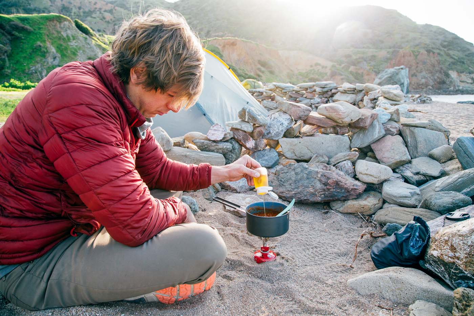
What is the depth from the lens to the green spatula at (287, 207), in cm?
203.9
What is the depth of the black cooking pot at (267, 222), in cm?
200.2
